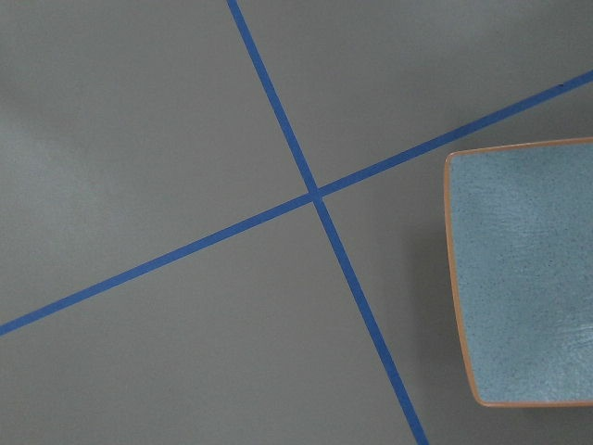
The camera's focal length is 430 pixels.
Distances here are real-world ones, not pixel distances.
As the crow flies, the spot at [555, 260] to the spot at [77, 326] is 46.1 cm.
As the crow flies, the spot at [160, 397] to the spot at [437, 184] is 34.7 cm.
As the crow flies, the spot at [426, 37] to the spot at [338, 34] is 9.2 cm.
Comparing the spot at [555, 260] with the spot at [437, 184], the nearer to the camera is the spot at [555, 260].
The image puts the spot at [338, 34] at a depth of 46.3 cm.
